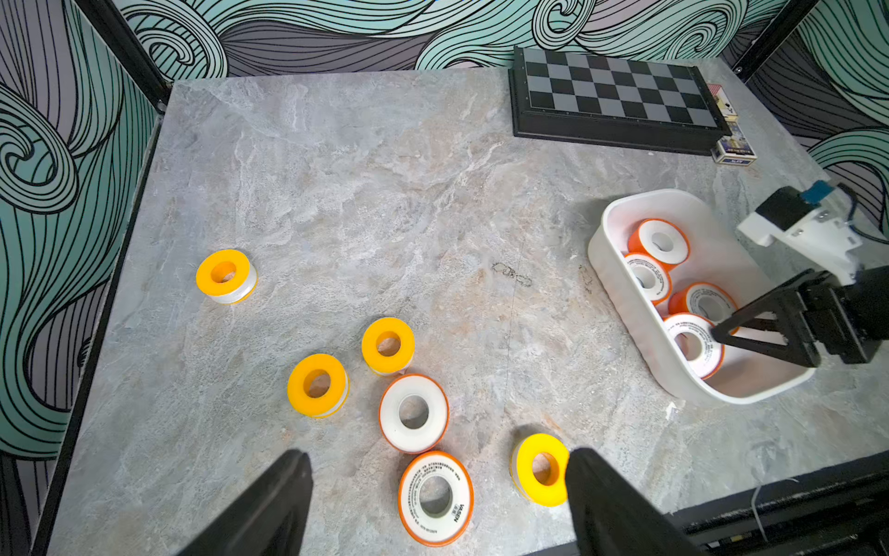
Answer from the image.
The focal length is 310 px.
Query: Suppose the shallow white plastic tray at (751, 377) gets bumped rightward in the photo. Does that move it toward the centre?
Result: No
Query: If the centre marker had to be moved to sit on the shallow white plastic tray at (751, 377), should the marker go right or left?
Result: Right
